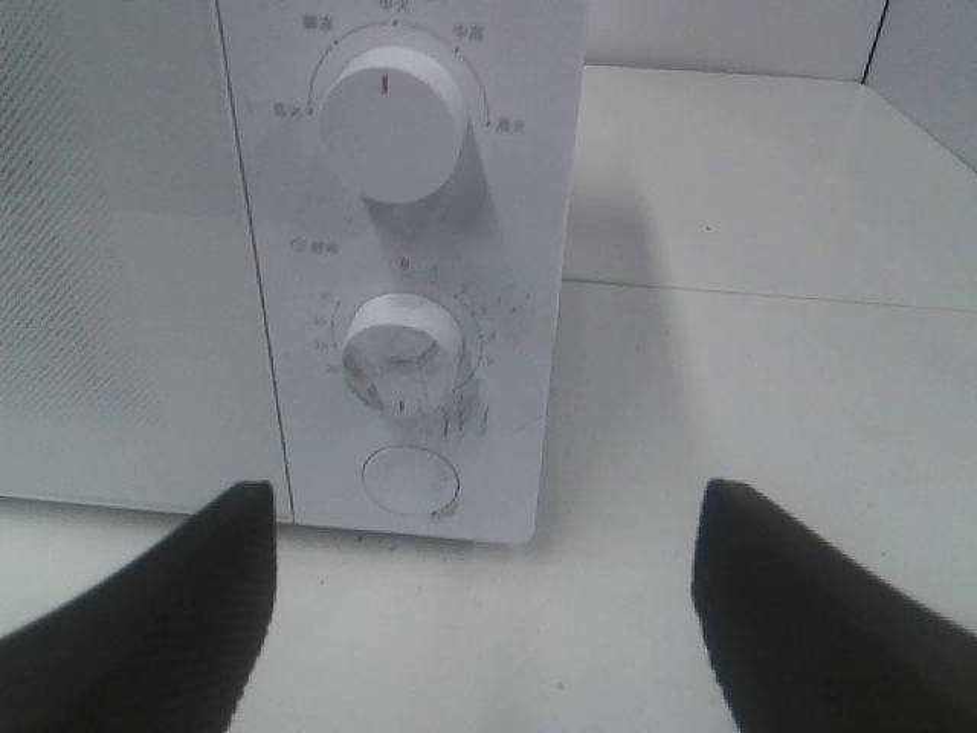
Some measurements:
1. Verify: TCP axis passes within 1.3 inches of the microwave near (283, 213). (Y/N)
N
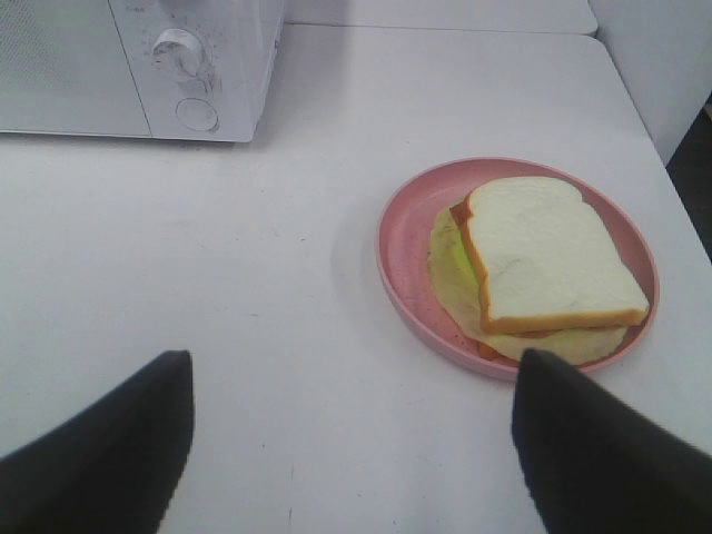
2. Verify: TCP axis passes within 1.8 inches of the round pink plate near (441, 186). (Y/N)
N
